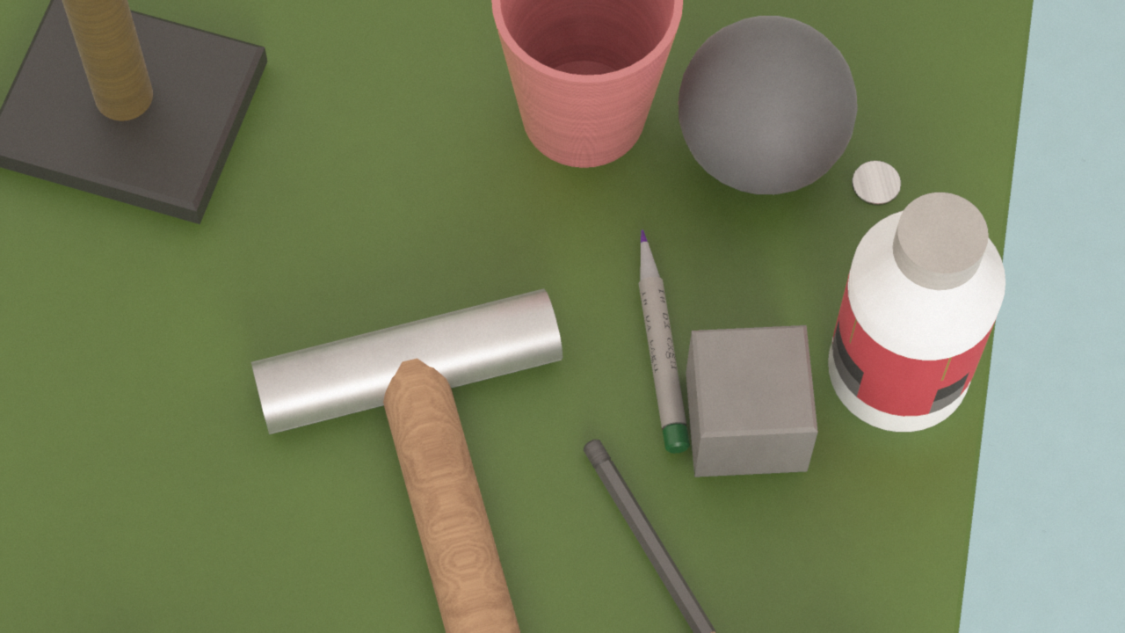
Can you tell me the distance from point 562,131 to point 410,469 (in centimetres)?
14.1

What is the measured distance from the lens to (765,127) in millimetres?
905

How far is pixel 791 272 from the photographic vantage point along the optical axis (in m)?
0.945

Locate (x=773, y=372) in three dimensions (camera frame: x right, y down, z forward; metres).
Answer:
(0.074, 0.020, 0.883)

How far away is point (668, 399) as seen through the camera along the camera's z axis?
2.997 ft

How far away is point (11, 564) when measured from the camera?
2.935 ft

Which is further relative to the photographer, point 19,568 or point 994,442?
point 994,442

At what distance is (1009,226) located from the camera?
1732 mm

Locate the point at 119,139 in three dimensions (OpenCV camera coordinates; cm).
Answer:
(-16.8, -6.7, 95.0)

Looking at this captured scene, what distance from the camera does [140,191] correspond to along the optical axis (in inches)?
37.07

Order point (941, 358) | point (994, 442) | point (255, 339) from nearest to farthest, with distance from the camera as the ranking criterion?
point (941, 358), point (255, 339), point (994, 442)

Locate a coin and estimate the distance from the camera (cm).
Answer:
[876, 183], 95.9 cm

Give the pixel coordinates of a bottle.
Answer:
[916, 314]

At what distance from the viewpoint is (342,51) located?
3.227 feet

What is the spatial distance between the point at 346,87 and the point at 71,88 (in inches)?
4.14

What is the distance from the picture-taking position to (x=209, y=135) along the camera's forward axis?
37.42 inches

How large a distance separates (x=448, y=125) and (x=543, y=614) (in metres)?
0.201

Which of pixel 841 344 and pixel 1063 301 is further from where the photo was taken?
pixel 1063 301

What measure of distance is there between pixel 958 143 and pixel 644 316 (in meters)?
0.145
